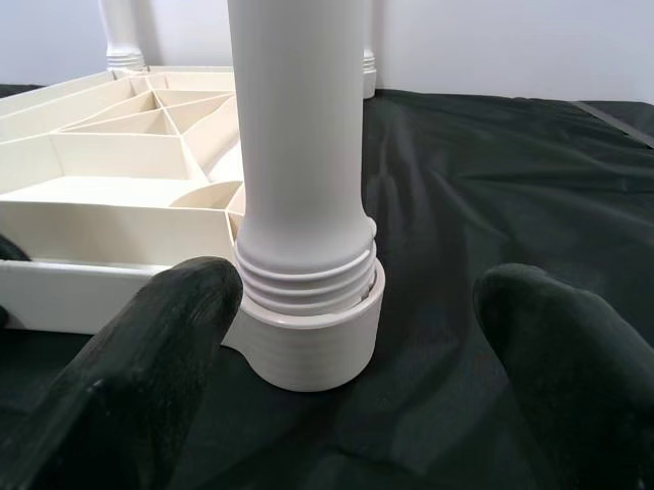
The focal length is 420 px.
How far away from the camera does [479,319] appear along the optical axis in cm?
10.0

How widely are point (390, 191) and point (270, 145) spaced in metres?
0.20

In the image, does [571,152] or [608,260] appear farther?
[571,152]

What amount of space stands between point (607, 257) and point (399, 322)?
0.437 ft

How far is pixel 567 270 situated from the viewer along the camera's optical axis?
0.728 ft

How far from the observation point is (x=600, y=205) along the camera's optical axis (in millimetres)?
289

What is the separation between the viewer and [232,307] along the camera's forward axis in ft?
0.33

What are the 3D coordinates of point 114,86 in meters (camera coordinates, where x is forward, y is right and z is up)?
(0.456, -0.233, 0.167)

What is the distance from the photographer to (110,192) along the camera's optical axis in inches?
11.72

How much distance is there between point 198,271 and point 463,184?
27.8 cm

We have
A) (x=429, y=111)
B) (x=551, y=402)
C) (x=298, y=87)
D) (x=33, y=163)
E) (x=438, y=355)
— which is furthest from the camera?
(x=429, y=111)

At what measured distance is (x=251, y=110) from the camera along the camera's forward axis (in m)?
0.12

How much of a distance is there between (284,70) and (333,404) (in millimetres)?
114

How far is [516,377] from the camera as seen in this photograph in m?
0.09

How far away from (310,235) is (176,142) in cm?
21.2

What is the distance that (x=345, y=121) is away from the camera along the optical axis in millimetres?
125

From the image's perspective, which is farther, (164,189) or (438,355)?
(164,189)

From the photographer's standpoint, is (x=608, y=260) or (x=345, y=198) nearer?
(x=345, y=198)

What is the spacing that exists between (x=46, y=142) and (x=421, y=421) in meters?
0.32

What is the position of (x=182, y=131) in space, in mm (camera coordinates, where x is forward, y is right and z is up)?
(376, -130, 97)

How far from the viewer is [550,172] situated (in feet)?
1.16

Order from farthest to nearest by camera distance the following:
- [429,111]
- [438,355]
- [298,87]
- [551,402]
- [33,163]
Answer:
1. [429,111]
2. [33,163]
3. [438,355]
4. [298,87]
5. [551,402]

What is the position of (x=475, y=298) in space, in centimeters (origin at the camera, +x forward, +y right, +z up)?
(10.2, 3.7, -1.5)
